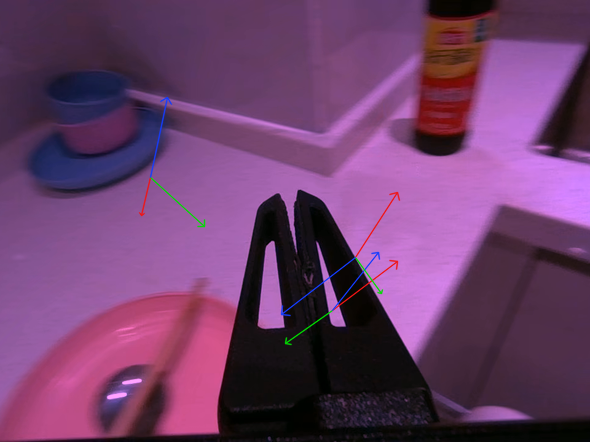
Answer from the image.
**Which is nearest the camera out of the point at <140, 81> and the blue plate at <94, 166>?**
Pretty sure it's the blue plate at <94, 166>.

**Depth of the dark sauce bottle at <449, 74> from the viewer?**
Roughly 15.5 in.

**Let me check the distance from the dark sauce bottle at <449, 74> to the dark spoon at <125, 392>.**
That's roughly 15.5 in.

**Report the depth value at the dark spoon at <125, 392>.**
It's 11.0 in away.

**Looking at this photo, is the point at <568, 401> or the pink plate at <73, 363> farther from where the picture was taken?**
The point at <568, 401> is further away.

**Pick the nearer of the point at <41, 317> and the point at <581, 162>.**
The point at <41, 317> is closer.

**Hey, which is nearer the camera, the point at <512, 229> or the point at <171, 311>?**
That would be the point at <171, 311>.

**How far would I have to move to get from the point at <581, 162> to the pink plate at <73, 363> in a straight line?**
roughly 19.9 in

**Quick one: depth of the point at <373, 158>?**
Roughly 18.2 in from the viewpoint.

